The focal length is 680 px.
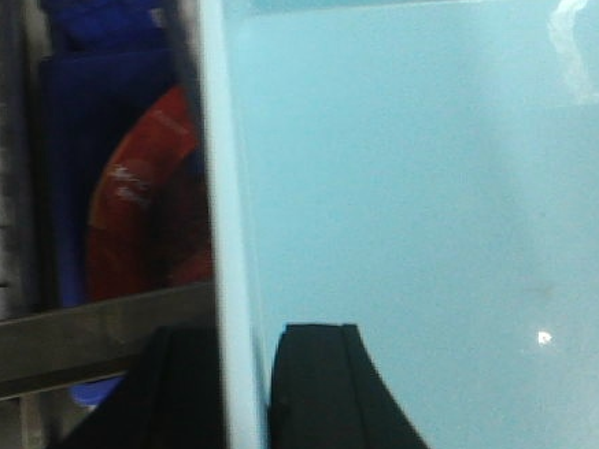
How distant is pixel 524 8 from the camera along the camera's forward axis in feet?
0.747

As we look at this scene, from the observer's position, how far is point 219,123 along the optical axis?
0.364ft

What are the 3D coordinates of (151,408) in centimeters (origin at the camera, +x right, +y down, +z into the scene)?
(-1.9, 2.3, 8.6)

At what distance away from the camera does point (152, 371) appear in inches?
3.70

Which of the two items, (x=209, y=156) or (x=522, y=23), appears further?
(x=522, y=23)

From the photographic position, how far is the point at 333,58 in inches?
8.58

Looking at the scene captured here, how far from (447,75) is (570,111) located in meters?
0.039

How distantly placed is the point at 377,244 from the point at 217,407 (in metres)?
0.123

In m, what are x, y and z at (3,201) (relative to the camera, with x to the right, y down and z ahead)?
(-0.184, -0.014, 0.409)

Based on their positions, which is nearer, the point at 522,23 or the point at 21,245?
the point at 522,23

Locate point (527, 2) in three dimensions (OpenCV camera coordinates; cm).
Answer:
(7.5, -7.4, 22.8)

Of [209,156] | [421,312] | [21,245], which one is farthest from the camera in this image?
[21,245]

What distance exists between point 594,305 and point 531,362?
0.026 m

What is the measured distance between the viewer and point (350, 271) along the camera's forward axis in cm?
20.2

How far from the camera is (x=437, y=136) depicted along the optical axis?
21.1cm

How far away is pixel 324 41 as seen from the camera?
0.220 meters

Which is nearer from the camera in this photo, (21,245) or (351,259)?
(351,259)

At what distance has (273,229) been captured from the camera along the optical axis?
202 mm

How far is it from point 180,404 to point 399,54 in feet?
0.521

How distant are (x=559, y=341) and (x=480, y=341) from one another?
0.073ft

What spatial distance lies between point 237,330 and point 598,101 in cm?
17.1

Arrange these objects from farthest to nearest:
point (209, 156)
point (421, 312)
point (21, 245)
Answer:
point (21, 245)
point (421, 312)
point (209, 156)

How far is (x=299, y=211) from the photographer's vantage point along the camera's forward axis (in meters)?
0.206
